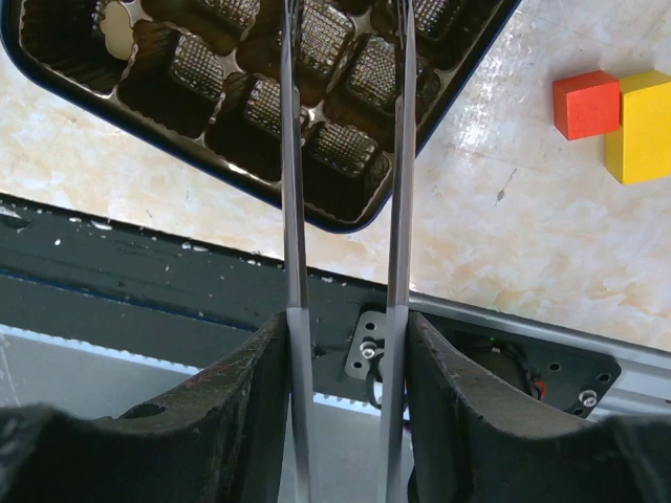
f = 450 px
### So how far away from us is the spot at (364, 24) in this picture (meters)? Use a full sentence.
The range from the camera to the spot at (364, 24) is 0.193 meters.

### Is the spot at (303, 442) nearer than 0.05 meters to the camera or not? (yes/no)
no

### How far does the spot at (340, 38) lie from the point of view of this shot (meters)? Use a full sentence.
In this image, the depth of the spot at (340, 38) is roughly 0.231 meters.

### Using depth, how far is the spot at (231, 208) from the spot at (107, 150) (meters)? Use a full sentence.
Between the spot at (231, 208) and the spot at (107, 150), the distance is 0.082 meters.

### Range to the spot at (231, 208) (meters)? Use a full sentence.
In camera coordinates, the spot at (231, 208) has a depth of 0.300 meters.

